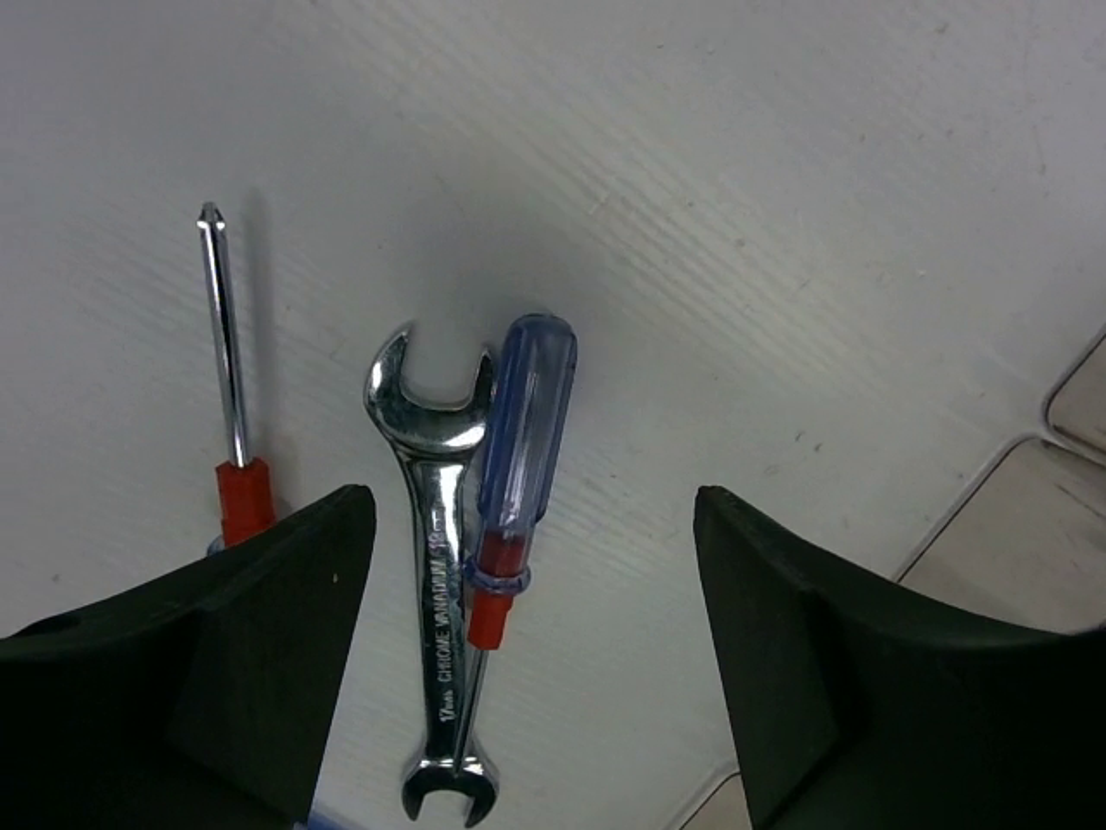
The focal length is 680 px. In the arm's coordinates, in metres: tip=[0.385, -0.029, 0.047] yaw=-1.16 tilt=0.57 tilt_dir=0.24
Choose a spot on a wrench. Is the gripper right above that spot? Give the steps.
Wrench: pixel (432, 440)
Spot straight below the gripper: (521, 441)
Offset right in the image ≈ -0.025 m
Offset up in the image ≈ -0.001 m
Image right, in the arm's axes = (cos(yaw), sin(yaw)) = (cos(-1.16), sin(-1.16)) = (0.399, -0.917)
Image up, in the arm's axes = (-sin(yaw), cos(yaw)) = (0.917, 0.399)
Move = offset right × image right + offset up × image up = -0.025 × (0.399, -0.917) + (-0.001) × (0.917, 0.399) = (-0.011, 0.023) m
New position = tip + move = (0.385, -0.029) + (-0.011, 0.023) = (0.374, -0.006) m
Length of the move = √((-0.011)² + 0.023²) = 0.025 m
Lined up (within 0.02 m)? 0.025 ≥ 0.02, so no
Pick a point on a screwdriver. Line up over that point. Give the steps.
Screwdriver: pixel (540, 346)
Spot straight below the gripper: (521, 441)
Offset right in the image ≈ 0.006 m
Offset up in the image ≈ 0.026 m
Image right, in the arm's axes = (cos(yaw), sin(yaw)) = (cos(-1.16), sin(-1.16)) = (0.399, -0.917)
Image up, in the arm's axes = (-sin(yaw), cos(yaw)) = (0.917, 0.399)
Move = offset right × image right + offset up × image up = 0.006 × (0.399, -0.917) + 0.026 × (0.917, 0.399) = (0.026, 0.005) m
New position = tip + move = (0.385, -0.029) + (0.026, 0.005) = (0.411, -0.024) m
Length of the move = √(0.026² + 0.005²) = 0.026 m
Lined up before moving (within 0.02 m)? 0.026 ≥ 0.02, so no
